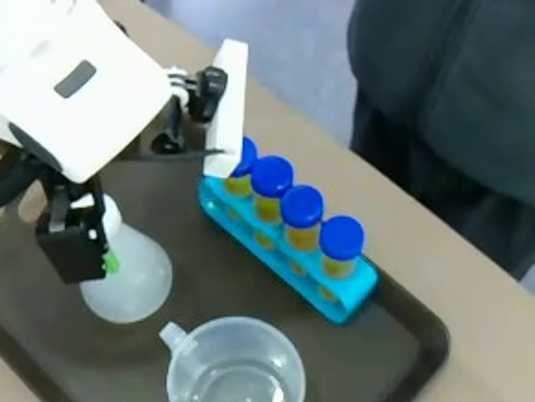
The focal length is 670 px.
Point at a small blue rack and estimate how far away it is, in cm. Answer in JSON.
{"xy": [232, 212], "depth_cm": 58.6}
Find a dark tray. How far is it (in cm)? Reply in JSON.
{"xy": [97, 373], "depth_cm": 58.4}
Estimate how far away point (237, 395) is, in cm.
57.2
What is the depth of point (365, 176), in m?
0.643
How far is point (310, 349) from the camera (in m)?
0.585
